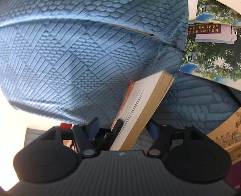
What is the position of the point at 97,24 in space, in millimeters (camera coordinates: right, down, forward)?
(-38, -104, 140)

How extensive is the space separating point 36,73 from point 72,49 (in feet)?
0.38

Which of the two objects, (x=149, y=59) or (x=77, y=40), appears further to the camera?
(x=149, y=59)

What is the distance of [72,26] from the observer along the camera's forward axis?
0.452 feet

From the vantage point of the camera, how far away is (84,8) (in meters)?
0.11

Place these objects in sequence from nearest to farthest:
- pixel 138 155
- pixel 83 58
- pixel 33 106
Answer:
pixel 138 155 < pixel 83 58 < pixel 33 106

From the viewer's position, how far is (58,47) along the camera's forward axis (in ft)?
0.54

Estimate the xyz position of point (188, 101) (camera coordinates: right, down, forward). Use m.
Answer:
(0.096, 0.011, 0.143)

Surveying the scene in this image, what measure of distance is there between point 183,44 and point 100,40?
13.3 centimetres

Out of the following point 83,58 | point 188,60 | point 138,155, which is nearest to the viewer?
point 138,155

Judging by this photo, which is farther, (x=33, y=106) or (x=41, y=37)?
(x=33, y=106)

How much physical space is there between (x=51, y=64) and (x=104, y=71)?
11.4 centimetres

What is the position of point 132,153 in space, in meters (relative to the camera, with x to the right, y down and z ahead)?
(0.006, 0.034, 0.057)

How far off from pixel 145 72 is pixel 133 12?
0.427 ft

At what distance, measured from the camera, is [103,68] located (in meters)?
0.21

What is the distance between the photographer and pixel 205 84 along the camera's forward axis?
11.6cm

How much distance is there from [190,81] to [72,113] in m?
0.31

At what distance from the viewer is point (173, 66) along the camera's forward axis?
168mm

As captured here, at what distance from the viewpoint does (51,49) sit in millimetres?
163

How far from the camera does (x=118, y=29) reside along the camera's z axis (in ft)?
0.49

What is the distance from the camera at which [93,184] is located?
0.117 feet

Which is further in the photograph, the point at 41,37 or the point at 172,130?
the point at 41,37

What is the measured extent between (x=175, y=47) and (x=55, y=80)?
0.821 ft
